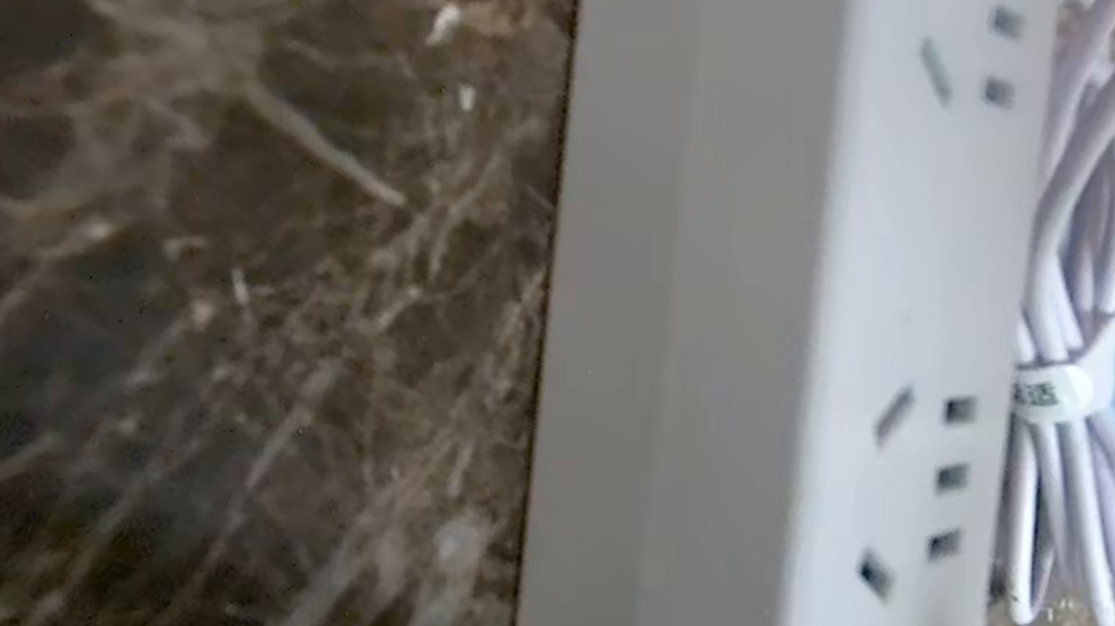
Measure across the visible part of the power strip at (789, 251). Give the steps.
Actual size ≈ 4.6 cm
Edges: (560, 227), (1023, 277)
Apparent size = √((1023 - 560)² + (277 - 227)²) = 466 px
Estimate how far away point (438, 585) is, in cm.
9.9
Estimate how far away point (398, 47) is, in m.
0.089
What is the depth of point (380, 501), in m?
0.093
